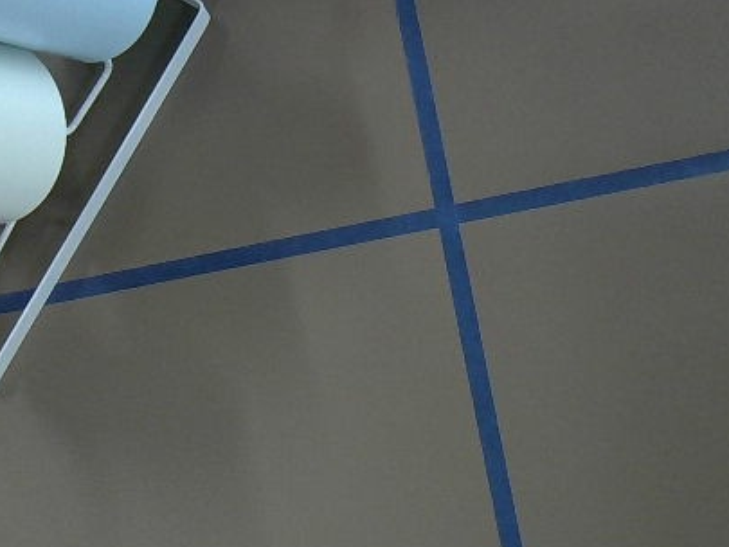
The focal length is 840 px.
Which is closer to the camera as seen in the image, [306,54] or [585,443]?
[585,443]

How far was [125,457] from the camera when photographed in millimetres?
417

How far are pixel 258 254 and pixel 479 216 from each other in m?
0.11

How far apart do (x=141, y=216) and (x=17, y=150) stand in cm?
11.0

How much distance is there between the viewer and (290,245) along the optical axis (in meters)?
0.42

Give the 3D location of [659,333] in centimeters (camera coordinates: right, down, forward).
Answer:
(14.2, 2.9, 40.8)

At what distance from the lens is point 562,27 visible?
42.4cm

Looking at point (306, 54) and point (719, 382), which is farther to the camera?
point (306, 54)

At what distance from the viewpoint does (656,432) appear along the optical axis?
0.40 metres

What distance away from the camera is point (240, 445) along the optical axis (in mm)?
415

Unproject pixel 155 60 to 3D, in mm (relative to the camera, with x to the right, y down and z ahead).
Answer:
(-107, -109, 432)

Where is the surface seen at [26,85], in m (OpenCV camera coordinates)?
(-0.131, -0.073, 0.324)

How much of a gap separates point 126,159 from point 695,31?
28.9cm

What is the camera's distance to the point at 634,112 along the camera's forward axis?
16.48 inches

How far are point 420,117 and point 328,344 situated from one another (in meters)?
0.12

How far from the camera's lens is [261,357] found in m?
0.42

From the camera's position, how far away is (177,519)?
16.25 inches

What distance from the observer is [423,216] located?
0.42 meters

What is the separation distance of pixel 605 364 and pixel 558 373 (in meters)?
0.02

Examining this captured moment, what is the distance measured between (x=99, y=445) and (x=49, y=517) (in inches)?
1.78
